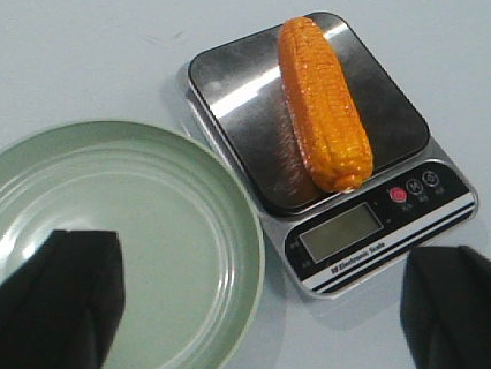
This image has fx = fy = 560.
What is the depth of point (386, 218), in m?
0.375
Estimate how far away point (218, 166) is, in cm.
37.5
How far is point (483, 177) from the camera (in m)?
0.428
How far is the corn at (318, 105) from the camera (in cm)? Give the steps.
True span: about 3.9 cm
Opposite edges: (291, 116), (349, 94)
Apparent span = sqrt((349 - 291)^2 + (116 - 94)^2) = 62 px
Distance from the camera = focal length * true span / apparent span = 560 * 3.9 / 62 = 35.2 cm
